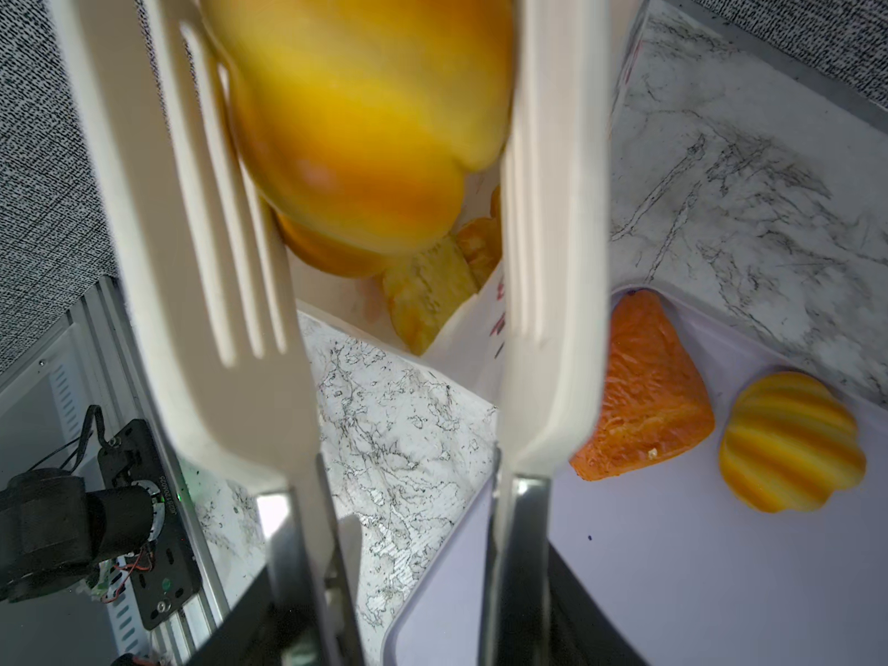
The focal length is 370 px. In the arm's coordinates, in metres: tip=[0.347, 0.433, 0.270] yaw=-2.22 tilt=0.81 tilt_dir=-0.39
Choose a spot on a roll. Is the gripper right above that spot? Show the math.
Roll: pixel (362, 116)
Spot straight below the gripper: (489, 469)
Offset right in the picture ≈ 0.005 m, ignoring height (the point only appears left of the landing spot because of the viewpoint)
Offset up in the picture ≈ 0.071 m
Picture right, in the arm's axes = (cos(yaw), sin(yaw)) = (cos(-2.22), sin(-2.22)) = (-0.605, -0.797)
Picture up, in the arm's axes = (-sin(yaw), cos(yaw)) = (0.797, -0.605)
Move = offset right × picture right + offset up × picture up = 0.005 × (-0.605, -0.797) + 0.071 × (0.797, -0.605) = (0.054, -0.047) m
Goal = tip + move = (0.347, 0.433) + (0.054, -0.047) = (0.401, 0.386) m
Length of the move = √(0.054² + (-0.047)²) = 0.072 m
Lined up (within 0.02 m)? 0.072 ≥ 0.02, so no
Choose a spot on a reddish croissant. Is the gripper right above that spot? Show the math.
Reddish croissant: pixel (644, 392)
Spot straight below the gripper: (489, 469)
Offset right in the picture ≈ 0.116 m
Offset up in the picture ≈ 0.052 m
Picture right, in the arm's axes = (cos(yaw), sin(yaw)) = (cos(-2.22), sin(-2.22)) = (-0.605, -0.797)
Picture up, in the arm's axes = (-sin(yaw), cos(yaw)) = (0.797, -0.605)
Move = offset right × picture right + offset up × picture up = 0.116 × (-0.605, -0.797) + 0.052 × (0.797, -0.605) = (-0.029, -0.124) m
Goal = tip + move = (0.347, 0.433) + (-0.029, -0.124) = (0.318, 0.309) m
Length of the move = √((-0.029)² + (-0.124)²) = 0.127 m
Lined up (within 0.02 m)? 0.127 ≥ 0.02, so no
